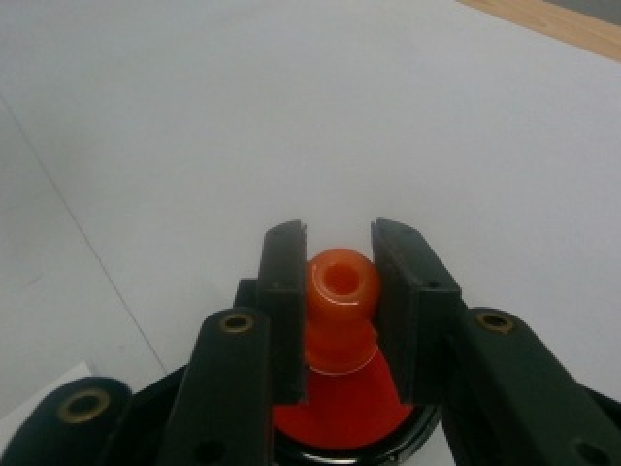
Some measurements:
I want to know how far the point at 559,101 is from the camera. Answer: roughly 22.9 cm
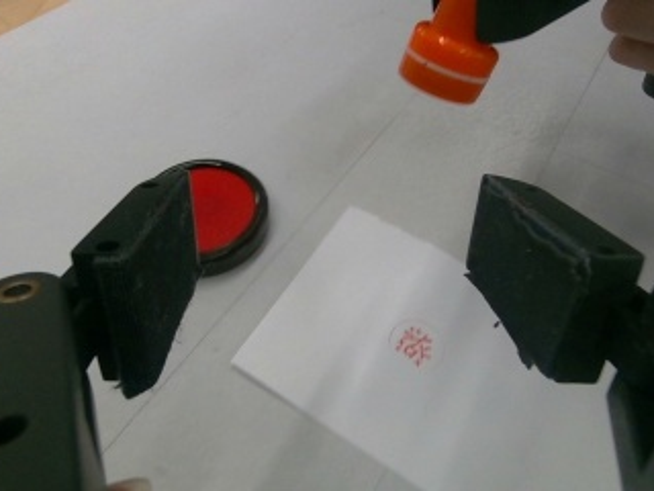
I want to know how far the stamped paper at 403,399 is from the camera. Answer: roughly 18.2 cm
